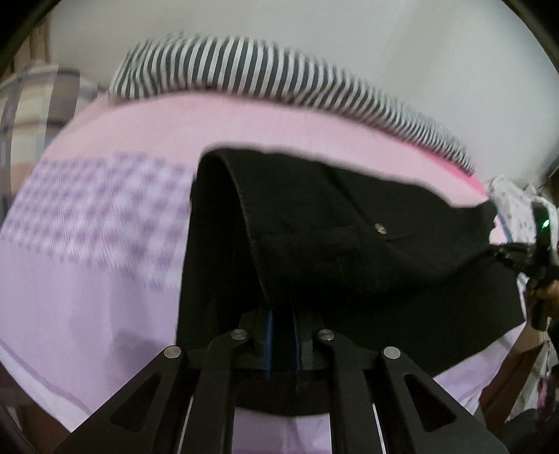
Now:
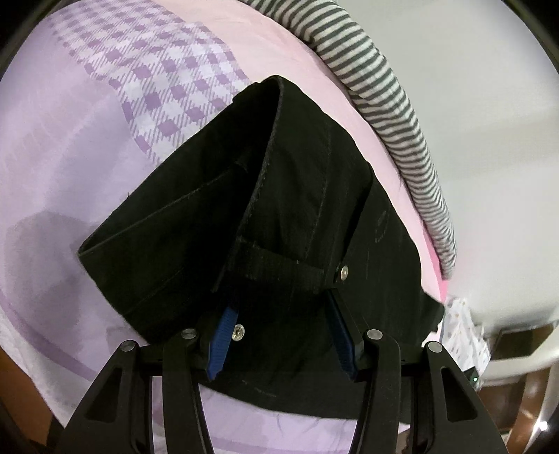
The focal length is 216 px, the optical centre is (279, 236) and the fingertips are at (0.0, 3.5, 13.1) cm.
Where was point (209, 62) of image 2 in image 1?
[149, 186]
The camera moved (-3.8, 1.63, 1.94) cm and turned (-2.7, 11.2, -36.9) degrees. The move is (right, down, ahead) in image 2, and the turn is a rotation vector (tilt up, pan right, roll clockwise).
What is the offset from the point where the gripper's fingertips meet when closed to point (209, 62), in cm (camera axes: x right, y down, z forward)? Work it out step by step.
Match in image 1: (149, 186)
Lens distortion: too large to triangulate
Estimated depth ≈ 14.1 cm
Right of the camera ≈ -6.5 cm
Down from the camera ≈ -16.0 cm
From the fingertips = (right, down, depth) - fingertips = (-6.5, -16.0, 14.1) - (0.0, 3.5, 13.1) = (-6.5, -19.5, 1.0) cm
Between the fingers? no
